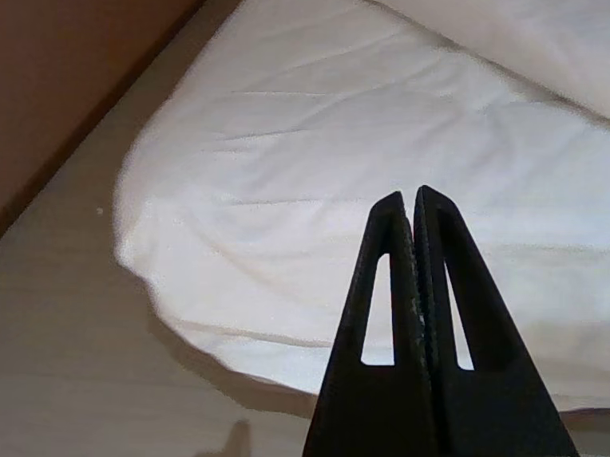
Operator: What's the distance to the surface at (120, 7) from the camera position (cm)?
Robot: around 176.3 centimetres
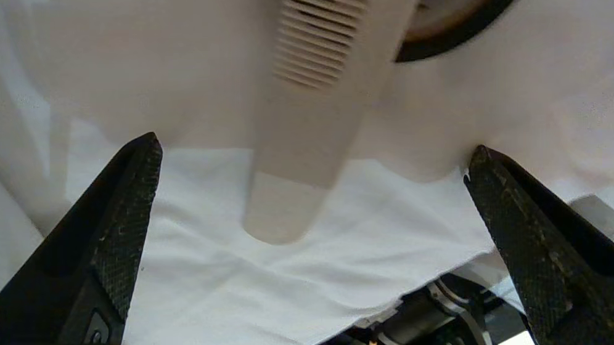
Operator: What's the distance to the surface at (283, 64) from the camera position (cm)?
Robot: around 10.3 centimetres
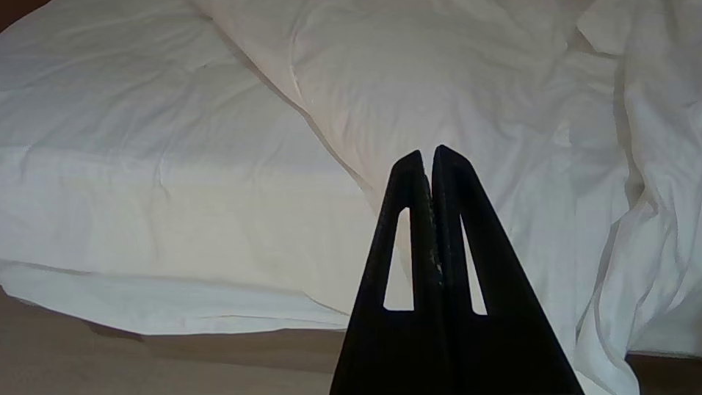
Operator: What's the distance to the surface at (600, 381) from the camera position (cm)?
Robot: around 33.5 centimetres
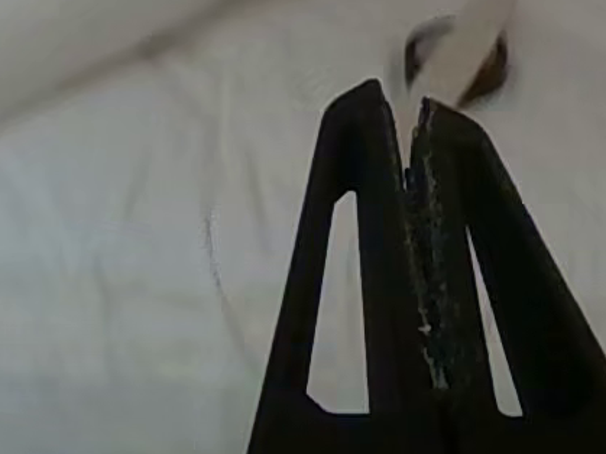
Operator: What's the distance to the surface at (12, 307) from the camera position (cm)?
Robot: around 46.4 centimetres
